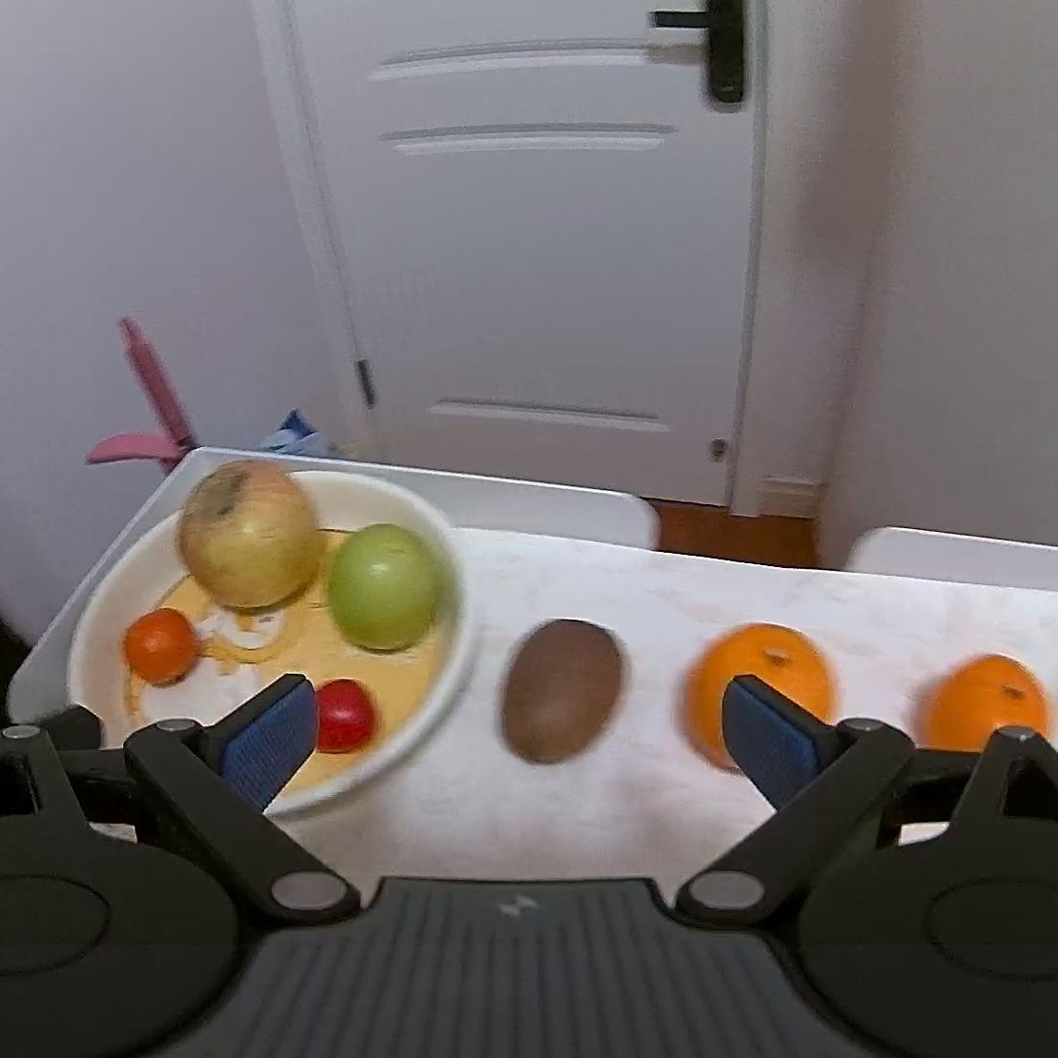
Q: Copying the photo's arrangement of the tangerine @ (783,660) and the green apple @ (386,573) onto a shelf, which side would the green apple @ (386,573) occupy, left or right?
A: Left
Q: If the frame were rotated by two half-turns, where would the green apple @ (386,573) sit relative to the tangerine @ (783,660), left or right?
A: Left
